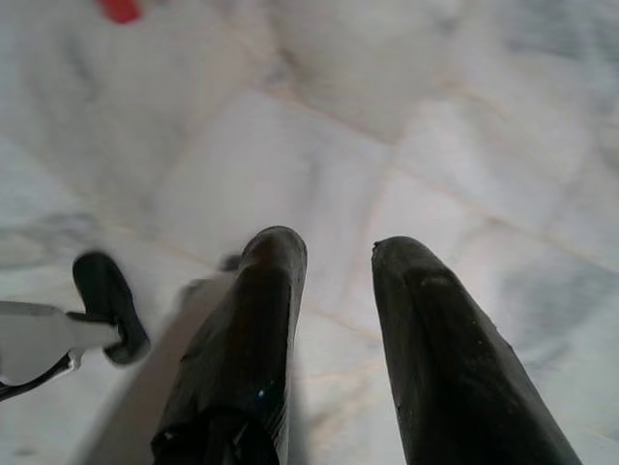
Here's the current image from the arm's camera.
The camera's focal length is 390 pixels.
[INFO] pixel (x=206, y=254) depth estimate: 25.2 inches
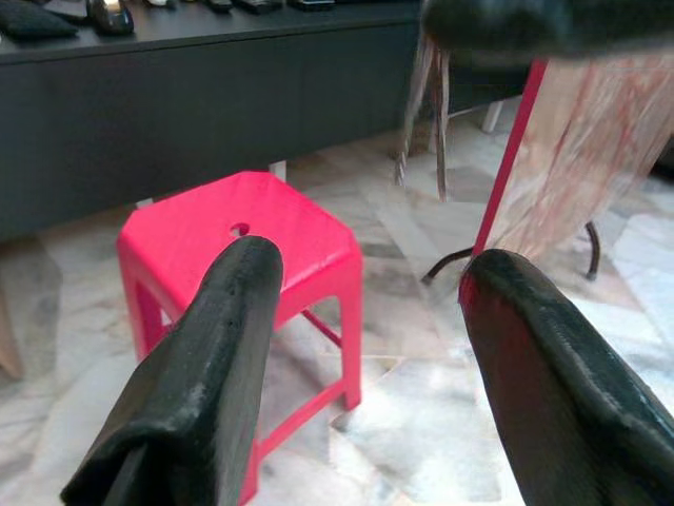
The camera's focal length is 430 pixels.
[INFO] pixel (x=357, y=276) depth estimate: 26.0 inches
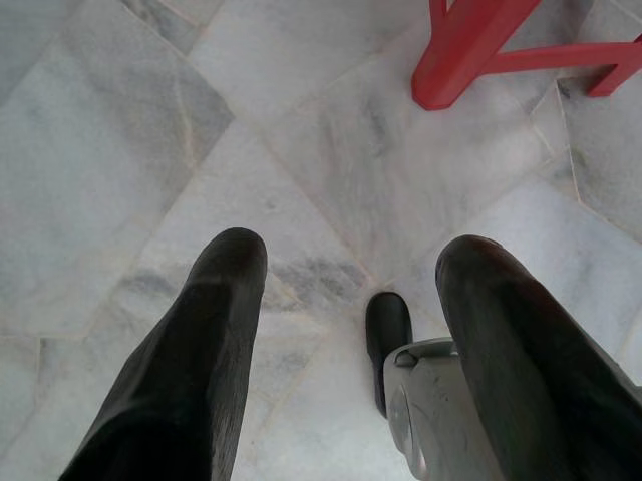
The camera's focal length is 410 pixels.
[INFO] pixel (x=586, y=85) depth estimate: 26.8 inches
